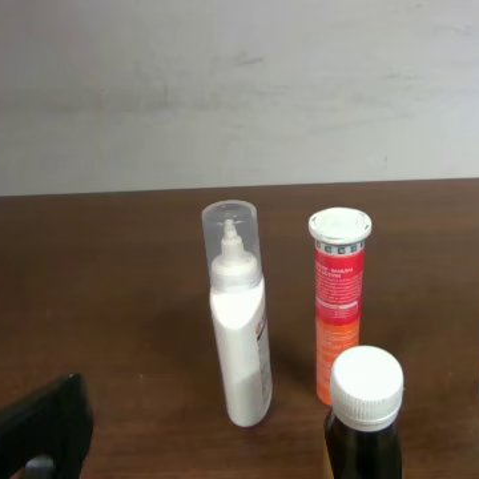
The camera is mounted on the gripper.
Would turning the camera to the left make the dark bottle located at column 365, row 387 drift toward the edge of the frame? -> yes
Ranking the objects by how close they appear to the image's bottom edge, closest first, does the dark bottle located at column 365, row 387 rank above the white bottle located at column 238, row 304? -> yes
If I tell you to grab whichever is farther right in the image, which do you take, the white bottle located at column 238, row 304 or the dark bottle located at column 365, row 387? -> the dark bottle
